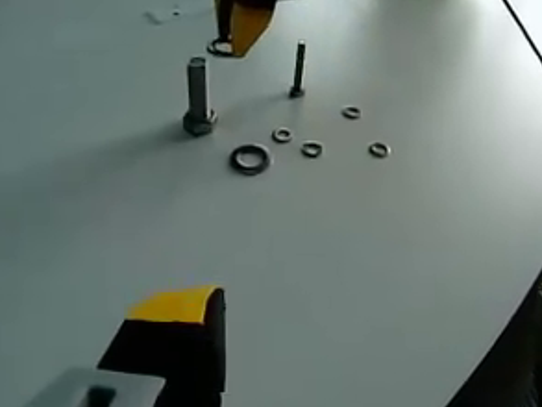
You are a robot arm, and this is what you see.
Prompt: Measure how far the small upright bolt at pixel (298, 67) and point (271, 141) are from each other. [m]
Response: ~0.095 m

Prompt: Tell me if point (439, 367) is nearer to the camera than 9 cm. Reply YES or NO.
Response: NO

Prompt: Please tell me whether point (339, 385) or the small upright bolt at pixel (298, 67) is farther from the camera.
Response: the small upright bolt at pixel (298, 67)

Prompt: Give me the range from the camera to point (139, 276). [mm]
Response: It's 258 mm away.

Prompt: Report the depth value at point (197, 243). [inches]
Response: Estimated at 11.0 in.

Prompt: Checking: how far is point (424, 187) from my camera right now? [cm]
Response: Depth: 32.4 cm.

